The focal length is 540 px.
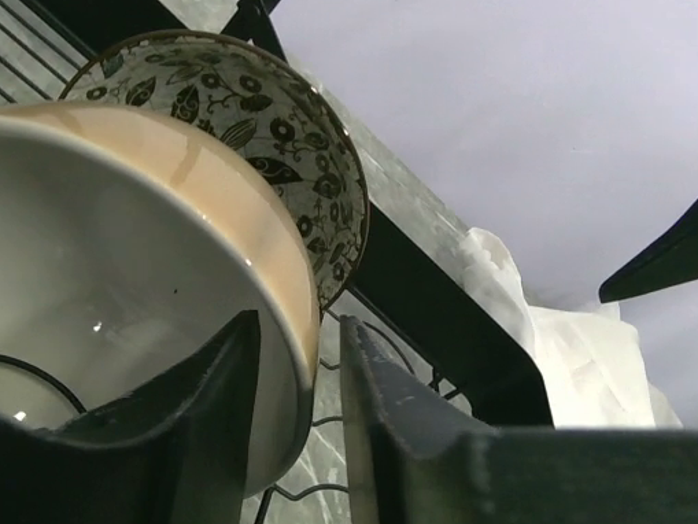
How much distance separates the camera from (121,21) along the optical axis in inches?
10.00

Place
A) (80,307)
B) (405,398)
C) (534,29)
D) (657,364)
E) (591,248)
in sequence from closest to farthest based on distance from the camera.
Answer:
(405,398), (80,307), (534,29), (591,248), (657,364)

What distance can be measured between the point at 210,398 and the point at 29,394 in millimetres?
105

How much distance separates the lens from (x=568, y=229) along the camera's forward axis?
0.641m

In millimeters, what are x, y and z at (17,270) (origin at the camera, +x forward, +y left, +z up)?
(154, 99, -3)

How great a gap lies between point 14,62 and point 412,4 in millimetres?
392

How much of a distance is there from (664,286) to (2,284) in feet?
0.916

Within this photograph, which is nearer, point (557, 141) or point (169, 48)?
point (169, 48)

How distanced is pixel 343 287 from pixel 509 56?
1.414 ft

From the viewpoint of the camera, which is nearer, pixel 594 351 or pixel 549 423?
pixel 549 423

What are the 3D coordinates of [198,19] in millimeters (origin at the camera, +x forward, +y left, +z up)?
(431, 123, 198)

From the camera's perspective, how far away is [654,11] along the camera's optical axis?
506mm

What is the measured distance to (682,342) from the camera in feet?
2.380

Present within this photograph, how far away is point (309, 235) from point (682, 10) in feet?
1.571

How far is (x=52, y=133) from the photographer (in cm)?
10.0

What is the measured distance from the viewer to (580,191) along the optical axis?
612 mm

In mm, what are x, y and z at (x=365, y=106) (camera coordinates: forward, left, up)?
(577, -17, 167)

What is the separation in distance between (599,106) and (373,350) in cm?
53.9

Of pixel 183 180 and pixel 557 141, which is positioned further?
pixel 557 141

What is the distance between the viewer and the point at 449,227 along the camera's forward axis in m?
0.577

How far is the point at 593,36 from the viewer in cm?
52.2

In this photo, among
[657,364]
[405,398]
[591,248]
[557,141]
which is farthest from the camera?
[657,364]

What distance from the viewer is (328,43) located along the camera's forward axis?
54.7 cm
